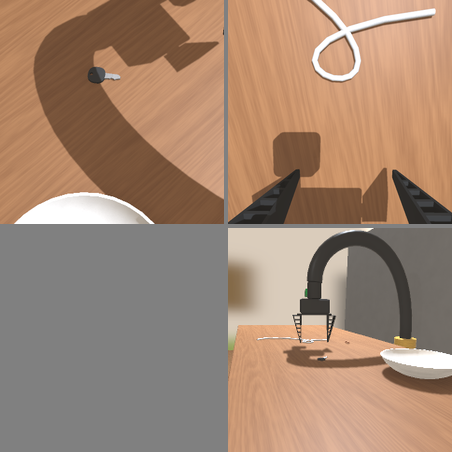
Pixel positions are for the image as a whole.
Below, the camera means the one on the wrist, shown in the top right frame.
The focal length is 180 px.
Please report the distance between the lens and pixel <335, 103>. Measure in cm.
17.3
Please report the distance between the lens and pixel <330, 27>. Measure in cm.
15.7
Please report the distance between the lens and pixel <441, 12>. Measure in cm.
15.4
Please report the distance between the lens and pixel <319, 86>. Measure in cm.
16.9
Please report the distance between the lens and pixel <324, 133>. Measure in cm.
18.0
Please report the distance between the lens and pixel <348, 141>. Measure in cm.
18.1
